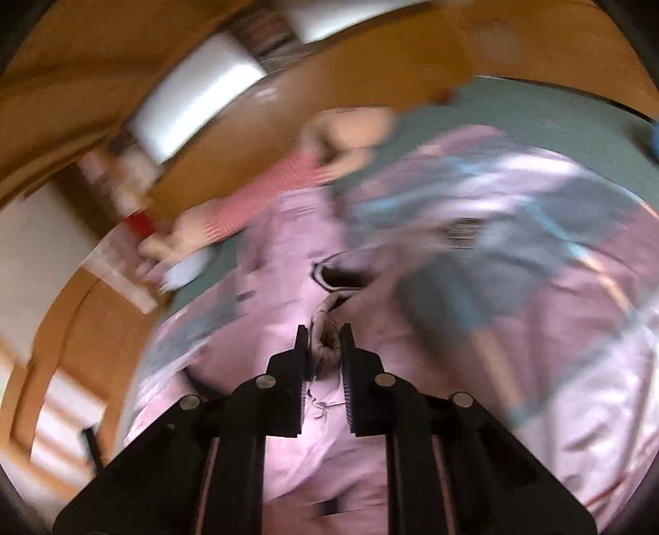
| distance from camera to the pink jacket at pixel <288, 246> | 57 cm |
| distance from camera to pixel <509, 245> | 30 cm |
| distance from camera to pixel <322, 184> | 87 cm |
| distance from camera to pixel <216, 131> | 103 cm |
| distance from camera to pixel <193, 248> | 103 cm |
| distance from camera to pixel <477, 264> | 32 cm |
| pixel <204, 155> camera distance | 109 cm |
